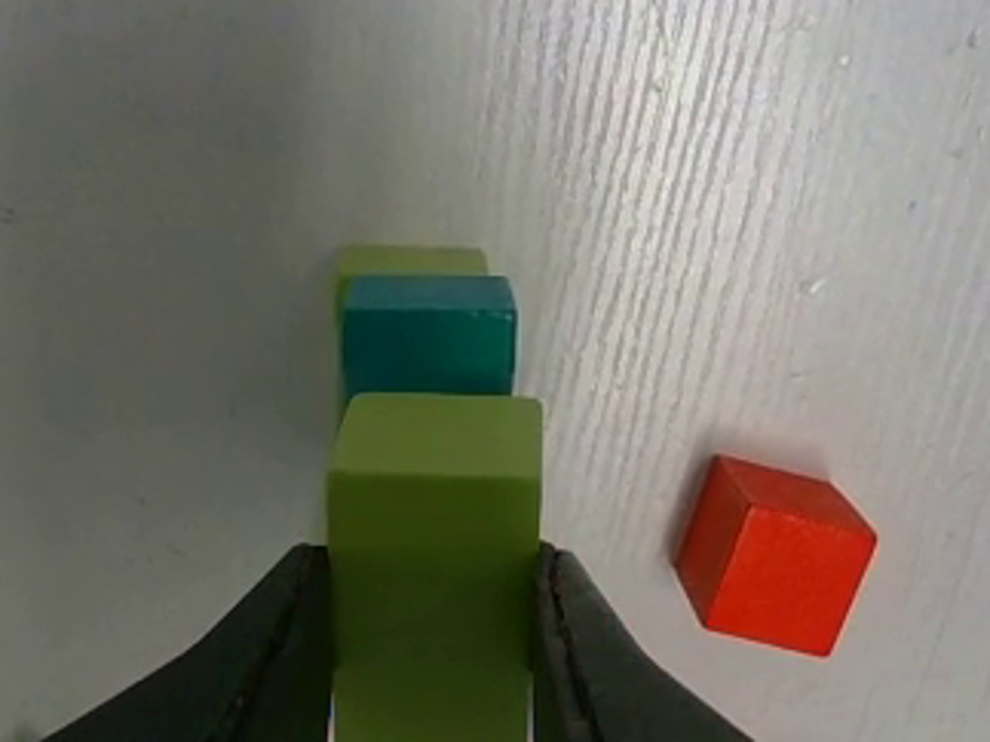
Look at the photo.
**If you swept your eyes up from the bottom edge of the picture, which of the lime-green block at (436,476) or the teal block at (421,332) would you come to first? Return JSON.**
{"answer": "the lime-green block"}

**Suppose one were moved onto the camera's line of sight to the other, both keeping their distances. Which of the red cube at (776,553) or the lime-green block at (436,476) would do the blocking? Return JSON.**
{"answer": "the lime-green block"}

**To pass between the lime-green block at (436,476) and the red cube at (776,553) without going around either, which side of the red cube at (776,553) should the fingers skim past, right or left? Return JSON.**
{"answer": "left"}

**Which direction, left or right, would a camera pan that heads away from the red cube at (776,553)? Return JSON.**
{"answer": "left"}

